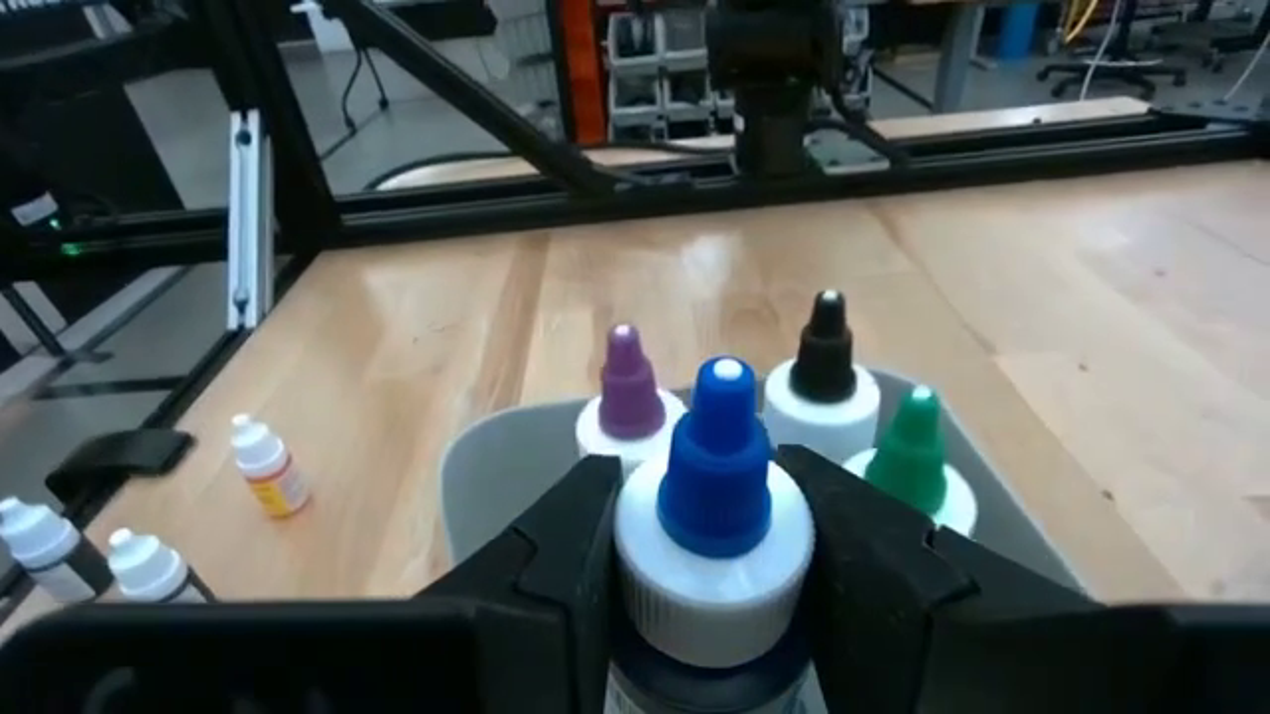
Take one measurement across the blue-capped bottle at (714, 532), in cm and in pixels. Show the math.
Real span ≈ 4.0 cm
Edge pixels: (714, 359), (714, 667)
Apparent span = 667 − 359 = 308 px
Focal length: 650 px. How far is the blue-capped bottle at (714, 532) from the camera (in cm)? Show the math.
Distance from the camera = focal length × real span ÷ apparent span = 650 × 4.0 ÷ 308 = 8.4 cm
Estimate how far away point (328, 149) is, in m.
3.409
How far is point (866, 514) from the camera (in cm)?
7.9
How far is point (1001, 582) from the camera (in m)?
0.062
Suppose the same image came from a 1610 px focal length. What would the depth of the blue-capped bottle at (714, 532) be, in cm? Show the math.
Distance from the camera = focal length × real span ÷ apparent span = 1610 × 4.0 ÷ 308 = 20.9 cm
